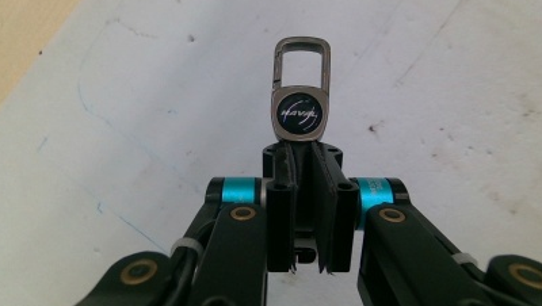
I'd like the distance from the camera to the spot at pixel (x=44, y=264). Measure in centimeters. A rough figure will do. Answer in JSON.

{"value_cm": 23}

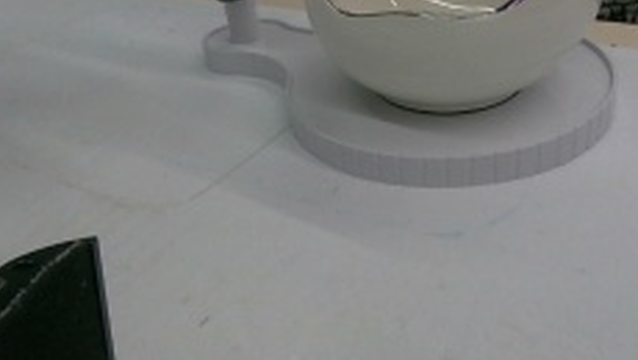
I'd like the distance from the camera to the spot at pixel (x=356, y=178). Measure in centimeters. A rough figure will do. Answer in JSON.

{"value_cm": 27}

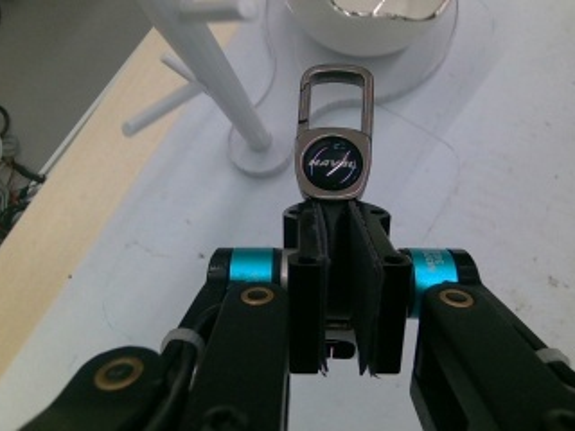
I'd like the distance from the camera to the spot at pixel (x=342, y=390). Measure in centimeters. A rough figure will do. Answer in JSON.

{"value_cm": 30}

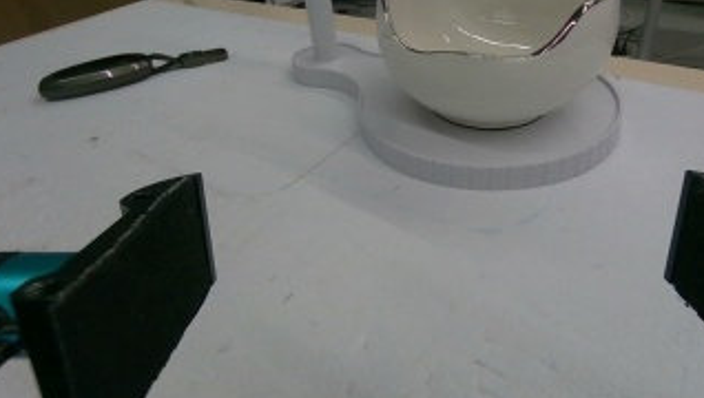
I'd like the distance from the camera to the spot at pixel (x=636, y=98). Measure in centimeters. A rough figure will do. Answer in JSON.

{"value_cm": 30}

